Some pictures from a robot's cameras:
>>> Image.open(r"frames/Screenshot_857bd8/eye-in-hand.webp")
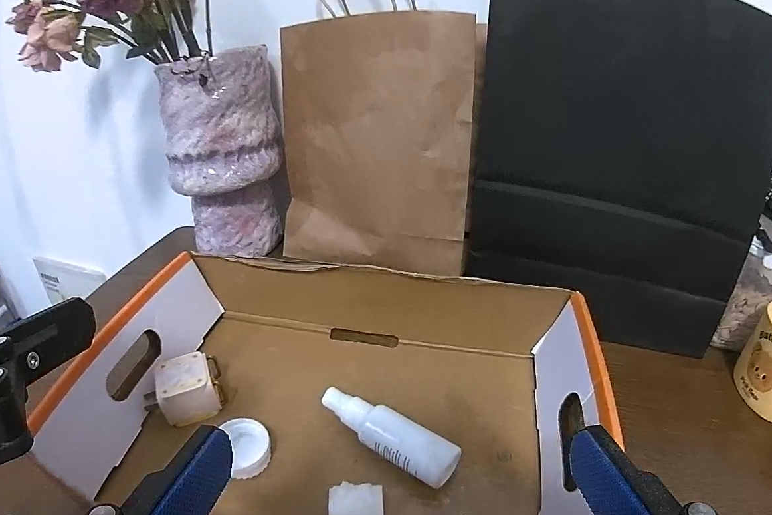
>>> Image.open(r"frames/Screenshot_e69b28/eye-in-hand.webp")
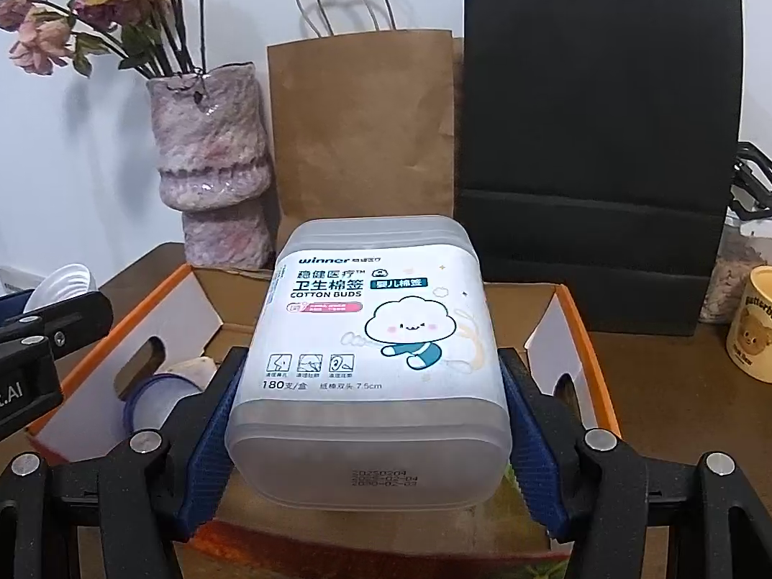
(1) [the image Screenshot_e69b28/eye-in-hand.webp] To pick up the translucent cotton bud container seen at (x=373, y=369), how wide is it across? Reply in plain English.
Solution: To fit around the translucent cotton bud container seen at (x=373, y=369), the fingers should spread 5.7 centimeters.
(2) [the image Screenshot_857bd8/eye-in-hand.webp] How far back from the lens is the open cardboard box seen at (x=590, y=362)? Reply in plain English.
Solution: The depth of the open cardboard box seen at (x=590, y=362) is 22.8 centimeters.
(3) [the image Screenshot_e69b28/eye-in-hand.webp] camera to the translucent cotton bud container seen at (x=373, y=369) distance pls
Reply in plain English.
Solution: The distance from the camera to the translucent cotton bud container seen at (x=373, y=369) is 9.1 centimeters.
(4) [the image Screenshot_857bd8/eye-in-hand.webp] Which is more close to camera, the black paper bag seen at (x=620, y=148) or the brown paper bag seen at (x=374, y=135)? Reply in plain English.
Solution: The nearer to the camera, of the black paper bag seen at (x=620, y=148) and the brown paper bag seen at (x=374, y=135), is the black paper bag.
